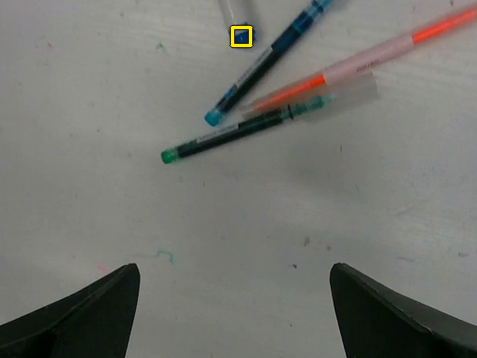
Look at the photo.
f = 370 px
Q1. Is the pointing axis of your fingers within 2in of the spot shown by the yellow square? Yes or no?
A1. yes

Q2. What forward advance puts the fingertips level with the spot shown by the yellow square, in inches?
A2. The remaining forward travel before the fingers are even with the spot shown by the yellow square is 4.9in.

